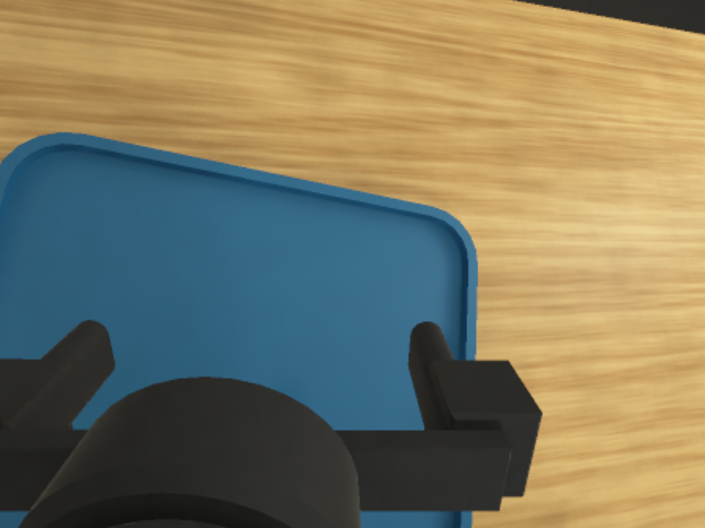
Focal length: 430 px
**Verify: the spot at pixel [445, 177] has smaller depth from the camera than the tray at [212, 301]. Write 1 for yes and 0 for no.**
0

**From the camera's point of view, how much farther is the spot at pixel [666, 418] than the spot at pixel [152, 112], in mm?**
55 millimetres

**Give me the range from the camera to the spot at pixel [669, 227]. [mm]**
328 millimetres

**Depth reading at the spot at pixel [664, 19], in mm?**
1498 millimetres

**Between the spot at pixel [685, 5] and the spot at pixel [535, 514], what's closest to the camera?**
the spot at pixel [535, 514]

**Calculate the distance from the tray at [212, 301] to the spot at pixel [152, 112]. [mm]**
110 millimetres

